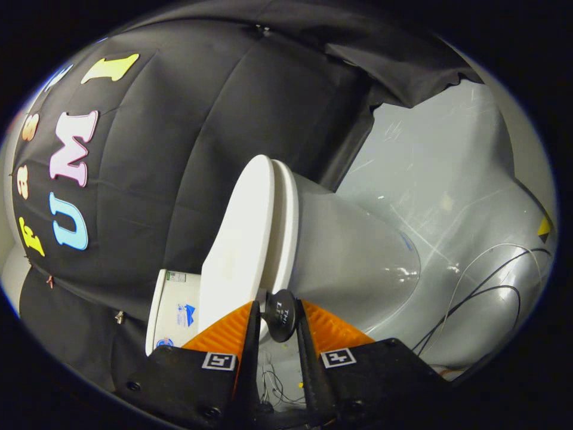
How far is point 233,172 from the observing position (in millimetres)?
685

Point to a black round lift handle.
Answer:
[280, 322]

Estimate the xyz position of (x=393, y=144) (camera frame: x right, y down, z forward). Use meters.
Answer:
(0.394, -0.298, 0.602)

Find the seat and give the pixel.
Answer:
[287,221]

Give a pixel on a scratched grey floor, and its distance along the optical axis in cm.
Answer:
(425, 179), 46.9 cm

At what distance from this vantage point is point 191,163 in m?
0.616

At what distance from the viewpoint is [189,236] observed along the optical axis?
2.463 feet

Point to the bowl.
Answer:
[354,263]

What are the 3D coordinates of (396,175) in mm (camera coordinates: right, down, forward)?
(367, -154, 567)

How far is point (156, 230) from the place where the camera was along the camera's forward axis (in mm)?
684

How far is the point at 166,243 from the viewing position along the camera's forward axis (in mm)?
728

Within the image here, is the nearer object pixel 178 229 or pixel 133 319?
pixel 178 229

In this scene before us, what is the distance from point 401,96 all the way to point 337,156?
0.440 meters

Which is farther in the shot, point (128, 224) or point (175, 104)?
point (128, 224)

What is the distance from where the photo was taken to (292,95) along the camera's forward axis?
23.54 inches

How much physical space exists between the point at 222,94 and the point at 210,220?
1.820 feet

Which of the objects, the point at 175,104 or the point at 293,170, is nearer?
the point at 175,104

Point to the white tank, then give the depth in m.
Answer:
[175,307], 0.421 m

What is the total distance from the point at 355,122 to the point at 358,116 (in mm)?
37

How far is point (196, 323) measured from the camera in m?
0.406

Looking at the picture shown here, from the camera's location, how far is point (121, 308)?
30.10 inches

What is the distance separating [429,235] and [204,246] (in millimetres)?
843
